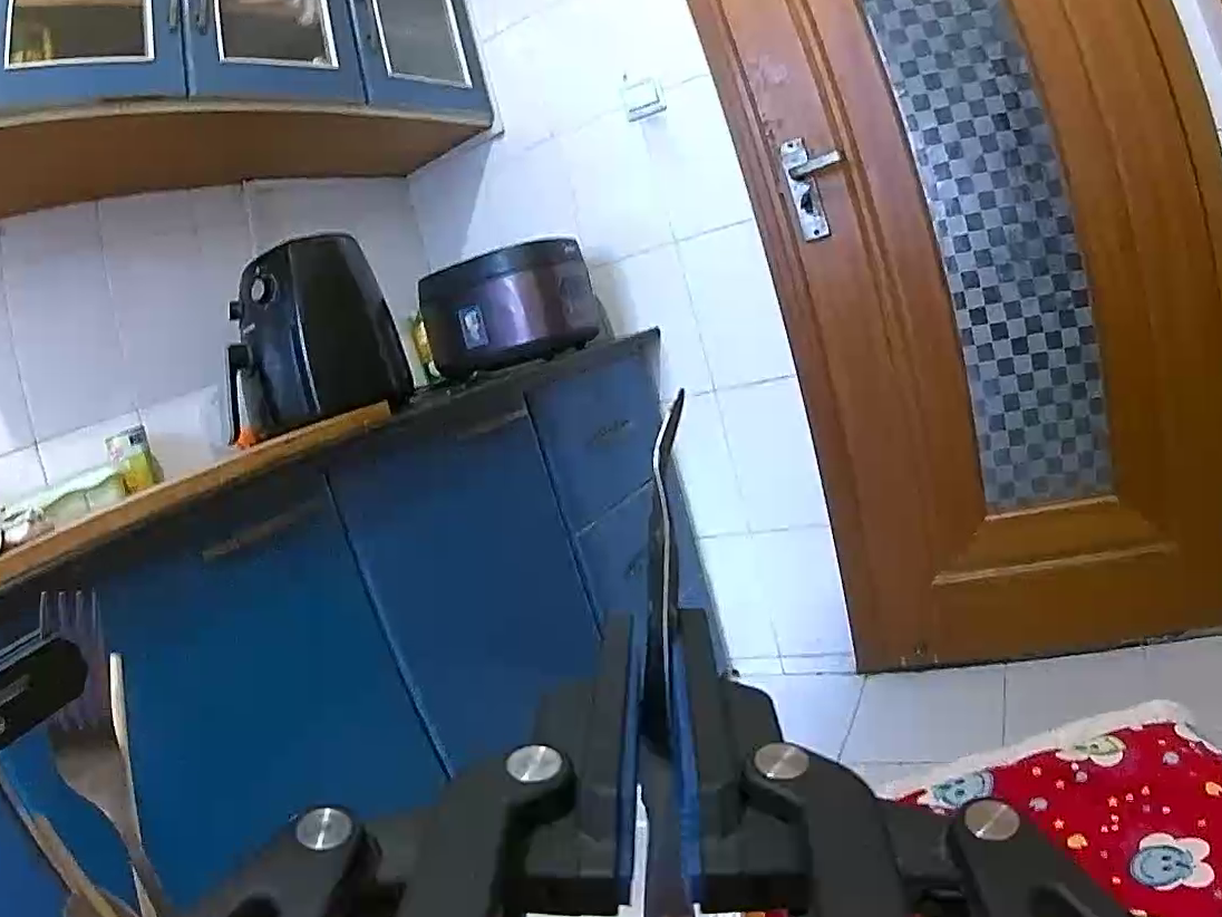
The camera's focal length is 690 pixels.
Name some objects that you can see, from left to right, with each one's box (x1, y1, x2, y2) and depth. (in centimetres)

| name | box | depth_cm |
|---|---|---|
| black air fryer | [230, 233, 414, 435] | 87.4 |
| rice cooker | [418, 238, 601, 380] | 111.0 |

